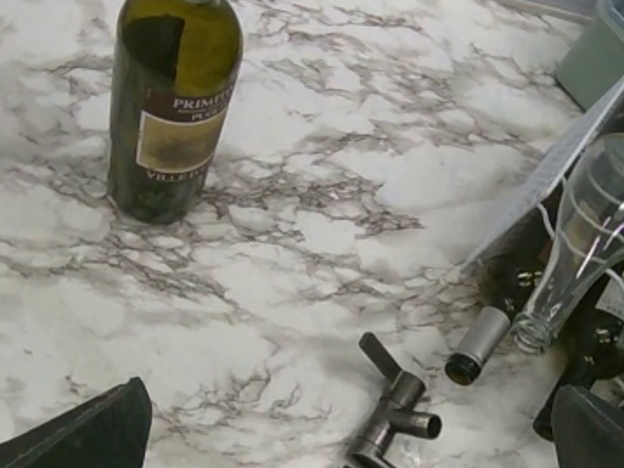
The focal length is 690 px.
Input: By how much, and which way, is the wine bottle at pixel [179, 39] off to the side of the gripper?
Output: 10.9 cm to the left
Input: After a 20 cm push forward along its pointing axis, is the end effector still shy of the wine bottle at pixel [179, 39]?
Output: yes
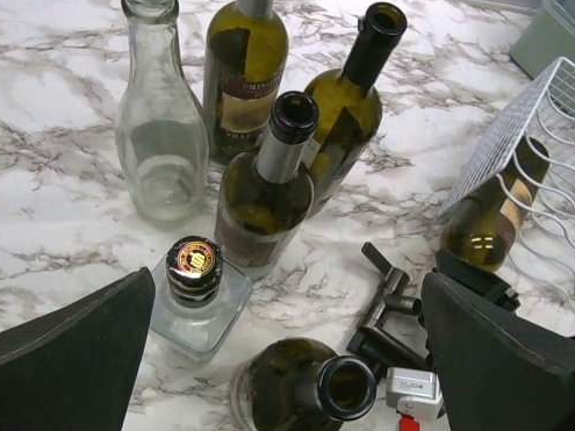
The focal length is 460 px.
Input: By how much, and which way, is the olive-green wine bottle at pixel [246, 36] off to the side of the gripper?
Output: 4.4 cm to the left
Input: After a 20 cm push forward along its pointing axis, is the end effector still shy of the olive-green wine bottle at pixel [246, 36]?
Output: yes
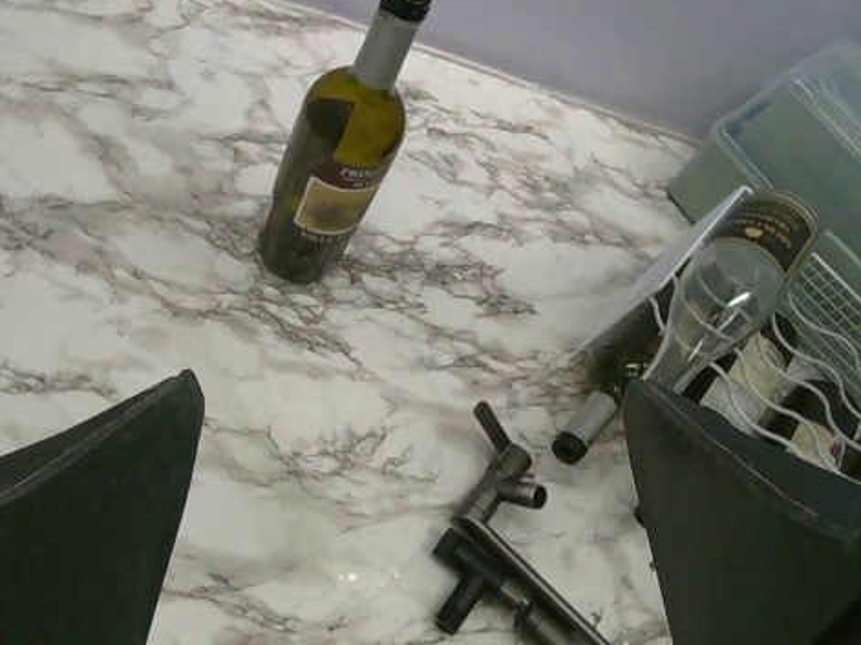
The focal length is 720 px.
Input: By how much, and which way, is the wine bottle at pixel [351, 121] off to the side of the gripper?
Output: 5.5 cm to the left
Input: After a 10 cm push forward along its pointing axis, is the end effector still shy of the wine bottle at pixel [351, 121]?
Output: yes
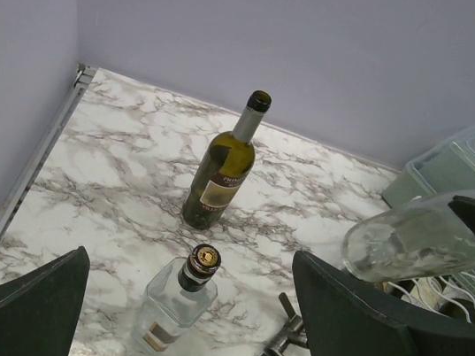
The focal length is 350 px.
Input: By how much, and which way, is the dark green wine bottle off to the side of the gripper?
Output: 3.8 cm to the right
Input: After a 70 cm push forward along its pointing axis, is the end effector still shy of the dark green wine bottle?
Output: no
